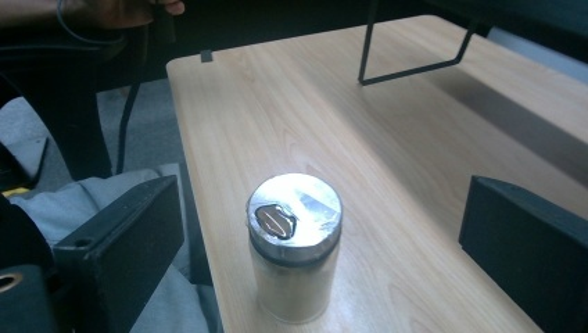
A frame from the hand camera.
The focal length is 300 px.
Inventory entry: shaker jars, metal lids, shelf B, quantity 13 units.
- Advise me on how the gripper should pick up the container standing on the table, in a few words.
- Grip its sides gently, keeping it upright.
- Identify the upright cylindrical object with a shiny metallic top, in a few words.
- A small jar with a lid.
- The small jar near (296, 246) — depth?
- Somewhere near 7.4 inches.
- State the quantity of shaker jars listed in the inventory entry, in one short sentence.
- The entry lists 13 units of shaker jars.
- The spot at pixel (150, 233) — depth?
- Roughly 3.0 inches.
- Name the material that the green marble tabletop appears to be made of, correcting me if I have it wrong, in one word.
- Wood
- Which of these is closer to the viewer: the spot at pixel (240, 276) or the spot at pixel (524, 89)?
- The closer one is the spot at pixel (240, 276).
